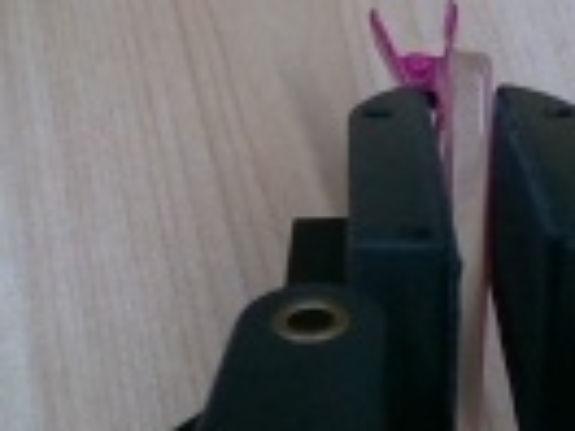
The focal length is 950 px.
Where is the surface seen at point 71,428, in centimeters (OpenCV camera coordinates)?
(-2.5, 2.5, 12.0)

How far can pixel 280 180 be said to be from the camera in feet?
0.43

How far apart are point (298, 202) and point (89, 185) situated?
0.093 feet

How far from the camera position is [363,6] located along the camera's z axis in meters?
0.14

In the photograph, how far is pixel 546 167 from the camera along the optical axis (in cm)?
8.3

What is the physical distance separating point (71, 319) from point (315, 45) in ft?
0.17

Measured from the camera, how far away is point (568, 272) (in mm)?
73

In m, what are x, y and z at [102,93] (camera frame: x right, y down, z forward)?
(-0.026, -0.018, 0.137)

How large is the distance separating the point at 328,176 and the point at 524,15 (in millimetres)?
40

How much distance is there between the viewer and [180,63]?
0.452ft

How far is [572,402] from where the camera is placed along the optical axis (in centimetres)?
7.7

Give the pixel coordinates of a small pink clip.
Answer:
(433, 67)

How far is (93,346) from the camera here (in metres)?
0.12

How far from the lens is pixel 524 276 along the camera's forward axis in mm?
81

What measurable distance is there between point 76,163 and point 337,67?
1.53 inches
